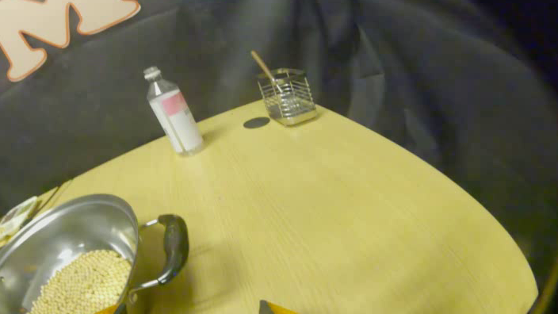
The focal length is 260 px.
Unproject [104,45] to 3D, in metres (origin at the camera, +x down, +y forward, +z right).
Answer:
(-0.303, 0.414, -0.336)

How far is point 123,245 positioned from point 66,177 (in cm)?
46.3

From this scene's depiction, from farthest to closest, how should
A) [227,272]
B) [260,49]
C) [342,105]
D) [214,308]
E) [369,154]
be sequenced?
[342,105], [260,49], [369,154], [227,272], [214,308]

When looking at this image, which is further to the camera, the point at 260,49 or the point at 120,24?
the point at 260,49

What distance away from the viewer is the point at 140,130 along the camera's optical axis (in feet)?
1.72

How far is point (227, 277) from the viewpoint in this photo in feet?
0.62

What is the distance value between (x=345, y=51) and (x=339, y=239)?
1.975 feet

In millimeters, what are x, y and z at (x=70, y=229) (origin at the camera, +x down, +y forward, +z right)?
(93, 219, -249)

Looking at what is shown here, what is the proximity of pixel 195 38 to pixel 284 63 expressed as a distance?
0.21 metres

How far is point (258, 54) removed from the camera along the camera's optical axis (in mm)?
560

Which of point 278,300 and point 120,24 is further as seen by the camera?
point 120,24

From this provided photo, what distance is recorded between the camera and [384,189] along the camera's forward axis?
0.26 m

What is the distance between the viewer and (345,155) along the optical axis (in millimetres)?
333

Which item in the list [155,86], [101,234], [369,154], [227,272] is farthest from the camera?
[155,86]

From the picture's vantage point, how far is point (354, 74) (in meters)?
0.67

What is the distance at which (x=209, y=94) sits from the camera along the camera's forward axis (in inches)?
21.98

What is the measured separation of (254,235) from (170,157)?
0.28 m

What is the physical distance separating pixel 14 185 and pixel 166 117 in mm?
554

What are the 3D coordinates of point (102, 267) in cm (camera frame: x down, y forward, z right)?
(13.5, 20.3, -18.8)

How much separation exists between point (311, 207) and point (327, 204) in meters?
0.02

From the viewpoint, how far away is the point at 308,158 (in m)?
0.34

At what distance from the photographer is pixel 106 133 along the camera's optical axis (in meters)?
0.49
